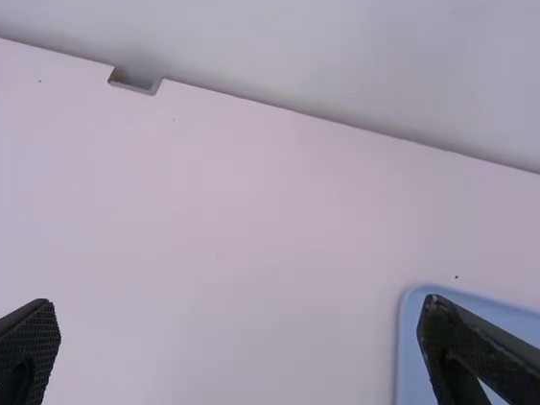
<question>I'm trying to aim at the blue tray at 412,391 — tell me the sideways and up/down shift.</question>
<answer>Right 16 centimeters, down 24 centimeters.</answer>
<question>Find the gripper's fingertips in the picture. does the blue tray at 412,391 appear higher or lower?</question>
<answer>Lower.</answer>
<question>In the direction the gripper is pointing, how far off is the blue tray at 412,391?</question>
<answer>15 centimeters.</answer>
